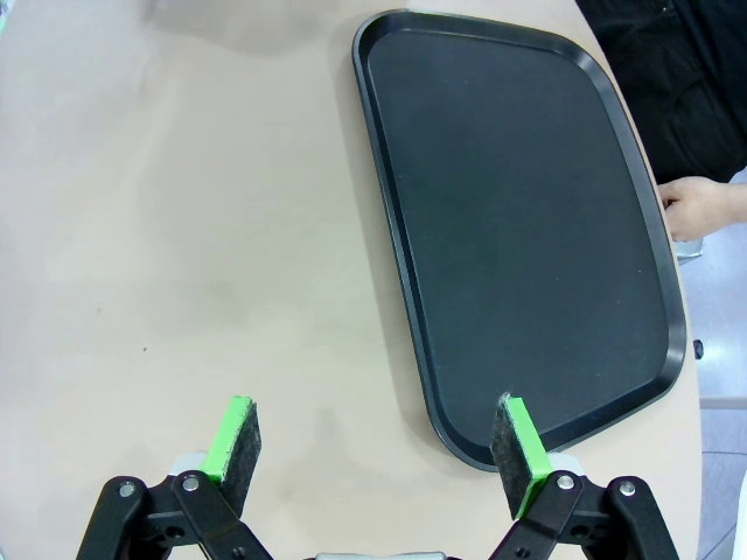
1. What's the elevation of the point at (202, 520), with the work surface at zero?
Roughly 0.149 m.
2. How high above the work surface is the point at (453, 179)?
Roughly 0.000 m.
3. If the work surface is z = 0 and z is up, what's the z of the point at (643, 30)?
Roughly 0.034 m.
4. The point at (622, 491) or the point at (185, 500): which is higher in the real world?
The point at (622, 491).
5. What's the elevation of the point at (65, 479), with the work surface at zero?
Roughly 0.000 m.
